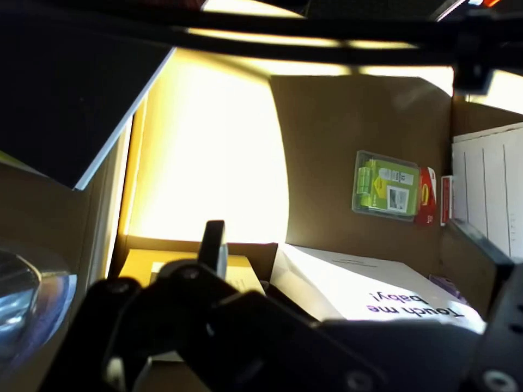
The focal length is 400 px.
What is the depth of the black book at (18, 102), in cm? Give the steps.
Physical size: about 9.0 cm
Opposite edges: (4, 152), (42, 23)
Size in pixels = sqrt((42 - 4)^2 + (152 - 23)^2) = 134 px
Distance = focal length * physical size / size in pixels = 400 * 9.0 / 134 = 26.9 cm
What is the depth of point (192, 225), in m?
0.564
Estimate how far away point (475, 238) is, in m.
0.140
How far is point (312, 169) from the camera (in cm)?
60.2
